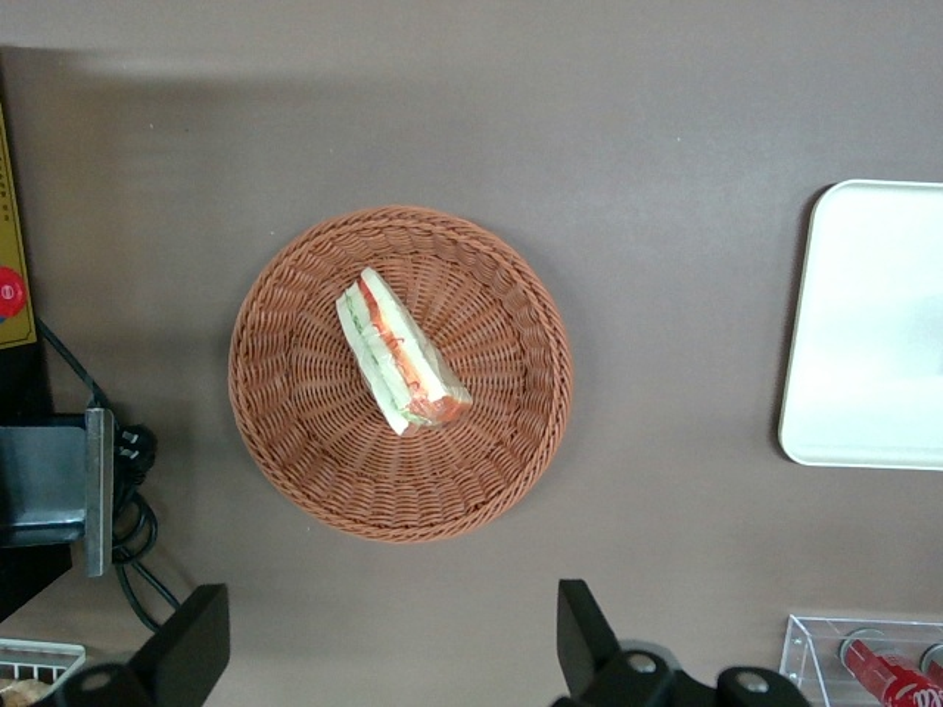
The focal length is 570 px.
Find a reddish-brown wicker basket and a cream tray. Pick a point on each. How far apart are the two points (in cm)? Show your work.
Reddish-brown wicker basket: at (295, 444), depth: about 52.8 cm
Cream tray: at (870, 324), depth: about 53.3 cm
Gap across the image: about 54.8 cm
Depth gap = 53.3 - 52.8 = 0.5 cm
Distance = sqrt(gap across the image^2 + depth gap^2) = sqrt(54.8^2 + 0.5^2) = 54.8 cm
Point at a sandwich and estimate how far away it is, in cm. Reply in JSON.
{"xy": [397, 354], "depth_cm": 43.4}
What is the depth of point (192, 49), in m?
0.490
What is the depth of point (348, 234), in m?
0.467
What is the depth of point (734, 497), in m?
0.566
